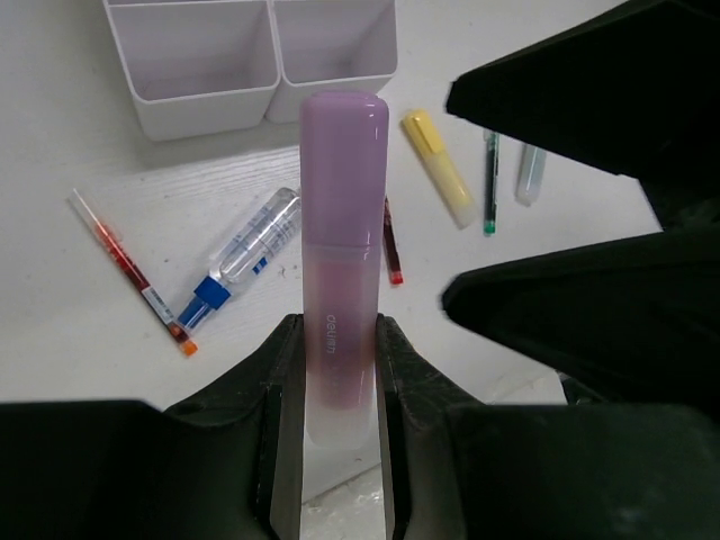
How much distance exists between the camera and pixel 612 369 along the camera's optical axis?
0.088 m

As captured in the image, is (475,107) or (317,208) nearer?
(317,208)

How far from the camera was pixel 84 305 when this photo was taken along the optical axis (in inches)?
11.99

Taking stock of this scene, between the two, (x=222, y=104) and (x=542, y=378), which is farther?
(x=542, y=378)

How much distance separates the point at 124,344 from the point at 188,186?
12.6 cm

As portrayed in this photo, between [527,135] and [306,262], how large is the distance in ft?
0.295

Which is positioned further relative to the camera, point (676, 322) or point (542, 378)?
point (542, 378)

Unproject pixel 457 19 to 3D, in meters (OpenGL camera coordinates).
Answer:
(0.097, 0.264, -0.449)

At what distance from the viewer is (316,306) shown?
0.431 feet

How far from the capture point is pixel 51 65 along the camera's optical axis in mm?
309

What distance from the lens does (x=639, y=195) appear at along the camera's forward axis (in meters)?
0.533

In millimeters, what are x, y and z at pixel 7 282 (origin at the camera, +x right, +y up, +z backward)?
(-236, -4, -289)

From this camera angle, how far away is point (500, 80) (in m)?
0.141

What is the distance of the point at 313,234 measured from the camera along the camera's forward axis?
122 mm

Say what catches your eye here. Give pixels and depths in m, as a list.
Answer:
- white plastic compartment organizer (207, 113): 0.304 m
- translucent pink-purple plastic highlighter stick (343, 214): 0.119 m

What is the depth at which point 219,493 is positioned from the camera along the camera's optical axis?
0.058 meters

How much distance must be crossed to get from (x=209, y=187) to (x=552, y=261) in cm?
31.3

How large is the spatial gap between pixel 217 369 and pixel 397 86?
0.984 ft
